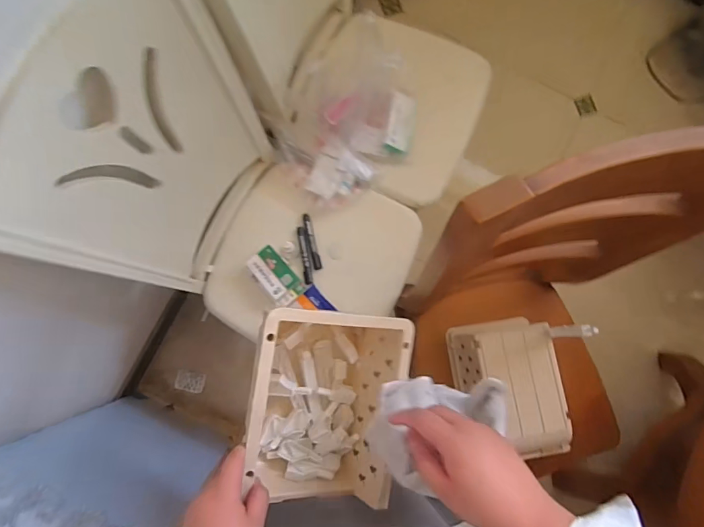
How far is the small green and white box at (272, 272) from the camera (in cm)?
89.8
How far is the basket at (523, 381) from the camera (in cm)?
86.7
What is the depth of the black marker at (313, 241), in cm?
95.4
